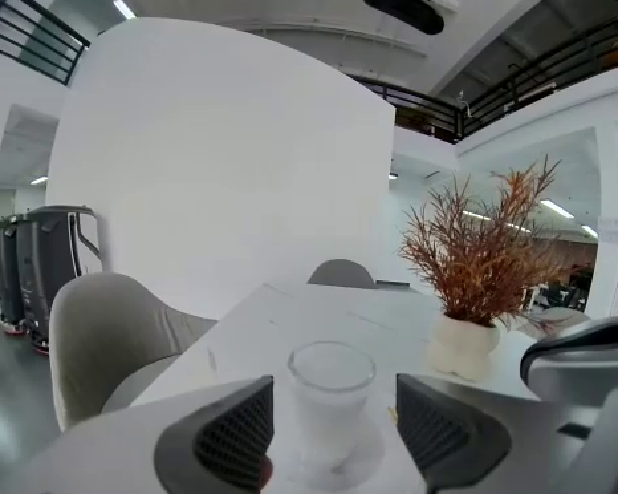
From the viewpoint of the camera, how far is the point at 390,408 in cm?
15.7

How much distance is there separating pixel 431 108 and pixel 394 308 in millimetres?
3941

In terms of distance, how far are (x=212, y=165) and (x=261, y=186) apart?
434 millimetres

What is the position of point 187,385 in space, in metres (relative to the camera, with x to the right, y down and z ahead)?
(-0.142, 0.148, 0.179)

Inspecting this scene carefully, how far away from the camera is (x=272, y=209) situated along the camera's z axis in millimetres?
1454

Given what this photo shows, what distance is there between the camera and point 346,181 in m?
1.42

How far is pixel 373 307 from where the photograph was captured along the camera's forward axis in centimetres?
46.9

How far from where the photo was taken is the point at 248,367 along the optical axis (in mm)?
225

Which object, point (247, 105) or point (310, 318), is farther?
point (247, 105)

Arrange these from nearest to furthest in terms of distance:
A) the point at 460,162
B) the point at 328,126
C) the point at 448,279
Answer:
the point at 448,279 < the point at 328,126 < the point at 460,162

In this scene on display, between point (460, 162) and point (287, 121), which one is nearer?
point (287, 121)

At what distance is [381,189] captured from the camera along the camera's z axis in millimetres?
1409

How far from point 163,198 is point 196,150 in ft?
1.50

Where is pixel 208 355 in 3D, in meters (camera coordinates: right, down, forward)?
(-0.142, 0.143, 0.240)

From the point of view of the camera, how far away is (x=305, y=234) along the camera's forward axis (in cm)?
144.7

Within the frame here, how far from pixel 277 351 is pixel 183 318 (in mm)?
428

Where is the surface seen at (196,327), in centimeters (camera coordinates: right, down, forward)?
(-34.6, 23.2, 54.7)

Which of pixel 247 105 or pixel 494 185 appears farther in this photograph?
pixel 494 185

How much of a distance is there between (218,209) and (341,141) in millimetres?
1028

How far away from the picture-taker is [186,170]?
147.0cm

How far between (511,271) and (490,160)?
3136mm

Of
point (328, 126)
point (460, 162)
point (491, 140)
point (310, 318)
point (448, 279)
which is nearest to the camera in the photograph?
point (448, 279)

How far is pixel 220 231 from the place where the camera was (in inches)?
58.04
